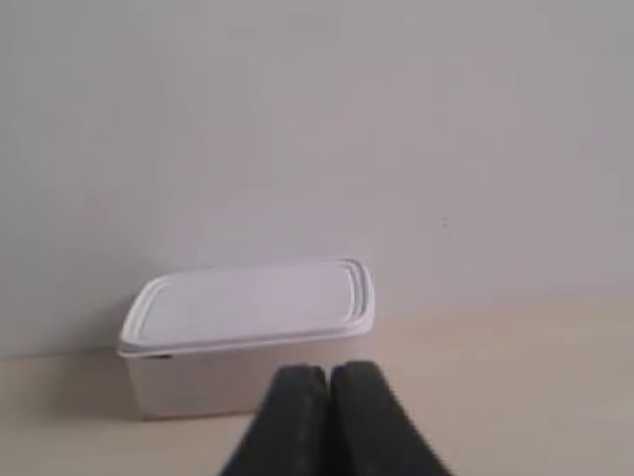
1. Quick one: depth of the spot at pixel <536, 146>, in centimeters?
71.2 centimeters.
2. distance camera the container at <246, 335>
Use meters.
0.636 meters.
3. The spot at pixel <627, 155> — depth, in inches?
28.1 inches.
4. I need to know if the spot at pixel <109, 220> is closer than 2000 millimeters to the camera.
Yes.
